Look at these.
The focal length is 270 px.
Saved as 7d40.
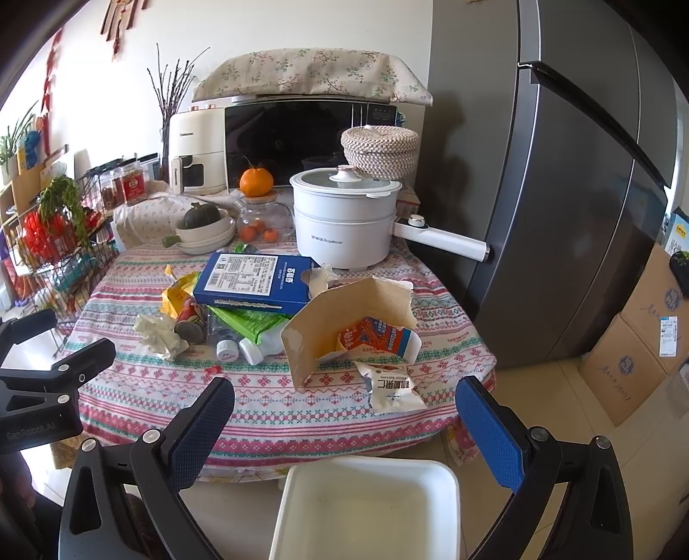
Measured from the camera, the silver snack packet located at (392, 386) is 0.301 metres away.
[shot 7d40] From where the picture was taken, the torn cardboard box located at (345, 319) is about 0.341 metres away.
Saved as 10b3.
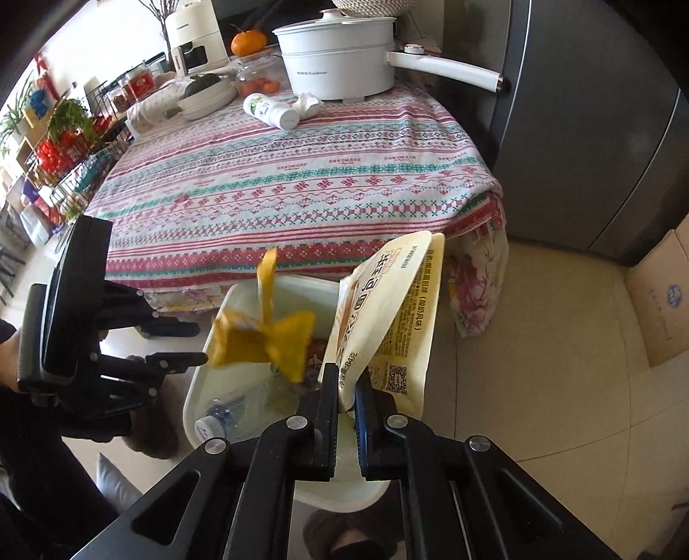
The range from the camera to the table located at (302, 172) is 0.302 metres.
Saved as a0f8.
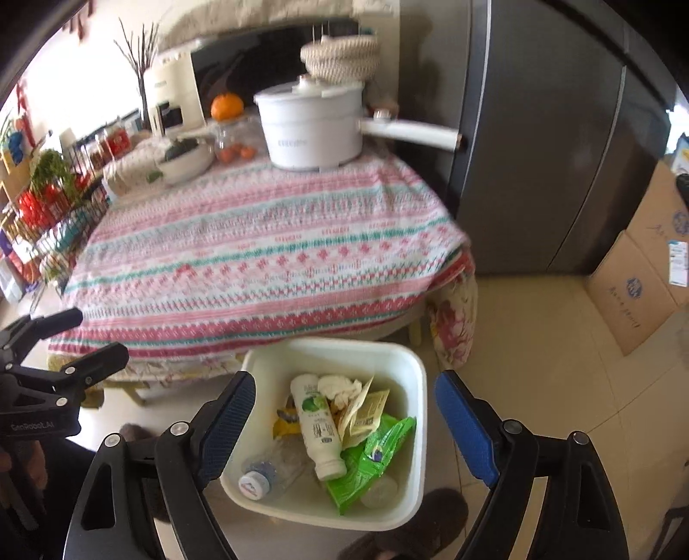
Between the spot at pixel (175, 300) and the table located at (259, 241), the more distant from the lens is the table located at (259, 241).
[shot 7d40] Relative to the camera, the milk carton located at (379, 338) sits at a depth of 0.374 metres.
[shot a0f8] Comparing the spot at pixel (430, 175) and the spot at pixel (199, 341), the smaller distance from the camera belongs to the spot at pixel (199, 341).
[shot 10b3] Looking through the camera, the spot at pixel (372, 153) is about 0.306 metres away.
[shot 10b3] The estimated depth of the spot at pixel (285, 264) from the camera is 0.269 metres.
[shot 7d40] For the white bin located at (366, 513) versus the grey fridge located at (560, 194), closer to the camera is the white bin.
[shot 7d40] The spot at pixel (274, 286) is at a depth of 0.340 metres.
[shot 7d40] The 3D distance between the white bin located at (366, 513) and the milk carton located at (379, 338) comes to 0.273 metres.
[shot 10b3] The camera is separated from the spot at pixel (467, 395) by 0.457 metres.
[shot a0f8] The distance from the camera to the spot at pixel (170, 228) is 0.421 metres.
